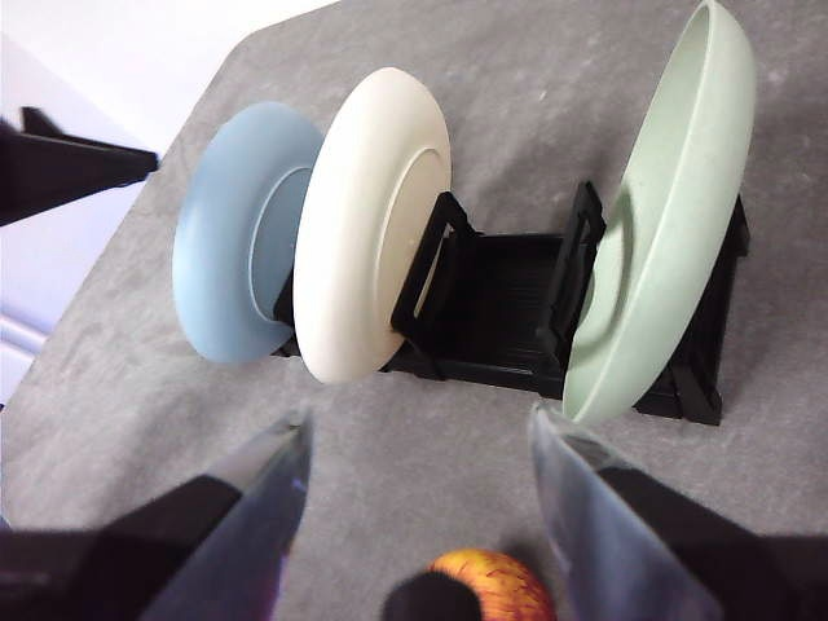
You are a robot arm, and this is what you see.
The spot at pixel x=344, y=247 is 15.7 centimetres above the table.
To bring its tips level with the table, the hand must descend 22.0 centimetres.
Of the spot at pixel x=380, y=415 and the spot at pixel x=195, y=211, the spot at pixel x=195, y=211 is higher.
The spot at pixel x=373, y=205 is 15.5 centimetres above the table.
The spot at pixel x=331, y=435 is 0.0 centimetres above the table.
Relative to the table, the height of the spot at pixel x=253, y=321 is 9.9 centimetres.
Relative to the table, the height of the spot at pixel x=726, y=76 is 17.7 centimetres.
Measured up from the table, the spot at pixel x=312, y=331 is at 13.9 centimetres.
